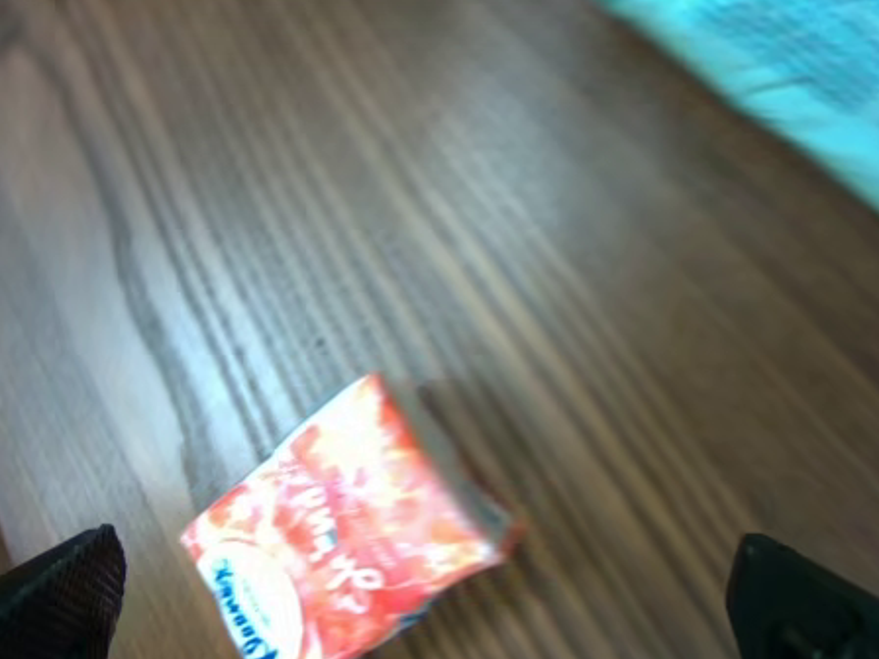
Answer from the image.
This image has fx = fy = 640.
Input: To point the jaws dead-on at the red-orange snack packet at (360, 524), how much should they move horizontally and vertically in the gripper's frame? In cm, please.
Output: Move the gripper 1.5 cm to the left and 3.1 cm down.
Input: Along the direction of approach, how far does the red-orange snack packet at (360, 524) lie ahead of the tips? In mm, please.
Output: 43 mm along the approach axis.
